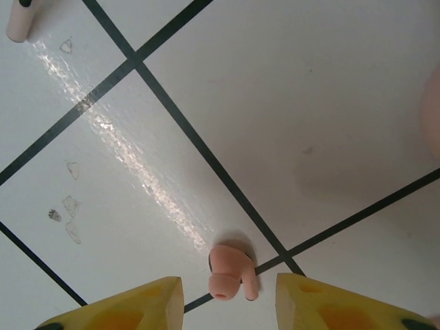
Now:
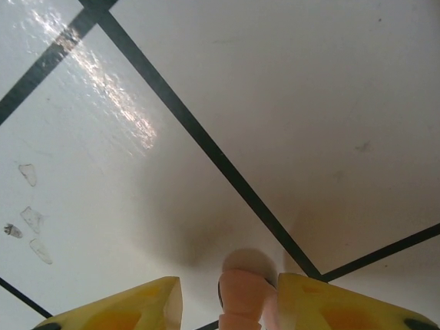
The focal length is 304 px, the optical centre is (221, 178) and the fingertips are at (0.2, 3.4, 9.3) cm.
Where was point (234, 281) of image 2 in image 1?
[221, 254]
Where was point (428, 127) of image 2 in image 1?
[347, 136]
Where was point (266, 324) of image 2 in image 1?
[244, 291]
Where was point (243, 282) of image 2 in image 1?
[228, 255]
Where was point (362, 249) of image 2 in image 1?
[316, 229]
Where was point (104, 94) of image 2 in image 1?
[135, 114]
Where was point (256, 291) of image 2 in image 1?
[238, 262]
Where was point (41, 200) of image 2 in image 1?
[79, 190]
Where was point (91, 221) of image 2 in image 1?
[116, 207]
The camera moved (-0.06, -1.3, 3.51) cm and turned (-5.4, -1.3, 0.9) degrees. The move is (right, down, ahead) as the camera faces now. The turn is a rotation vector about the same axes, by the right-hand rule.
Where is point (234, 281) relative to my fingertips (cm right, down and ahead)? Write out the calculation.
In image 1: (221, 254)
Lens distortion: small
Without the rotation = (221, 254) rotated by (5.4, 1.3, -0.9) degrees = (229, 224)
Parallax in y = 224 - 281 = -57 px
Pixels from centre = 224 - 178 = 46 px
Depth = (focal length × move down - pixels from centre × move ahead) / parallax = (304 × (-1.3) - 46 × 3.51) / (-57) = (-395.2 - 161.46) / (-57) = -556.66 / (-57) = 9.8 cm
Right of the camera = (x - centre x) × depth / focal length = (234 - 221) × 9.8 / 304 = 0.4 cm
Down from the camera = (y - centre y) × depth / focal length = (281 - 178) × 9.8 / 304 = 3.3 cm
Offset = (right, down, depth) - fingertips = (0.4, 3.3, 9.8) - (0.2, 3.4, 9.3) = (0.2, -0.1, 0.5) cm
Between the fingers? yes
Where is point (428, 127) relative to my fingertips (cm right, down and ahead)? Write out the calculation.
In image 1: (347, 136)
Lens distortion: small
Without the rotation = (347, 136) rotated by (5.4, 1.3, -0.9) degrees = (357, 104)
Parallax in x = 357 - 428 = -71 px
Pixels from centre = 357 - 221 = 136 px
Depth = (focal length × move right - pixels from centre × move ahead) / parallax = (304 × (-0.06) - 136 × 3.51) / (-71) = (-18.24 - 477.36) / (-71) = -495.6 / (-71) = 7.0 cm
Right of the camera = (x - centre x) × depth / focal length = (428 - 221) × 7.0 / 304 = 4.8 cm
Down from the camera = (y - centre y) × depth / focal length = (127 - 178) × 7.0 / 304 = -1.2 cm
Offset = (right, down, depth) - fingertips = (4.8, -1.2, 7.0) - (0.2, 3.4, 9.3) = (4.6, -4.6, -2.3) cm
Between the fingers? no
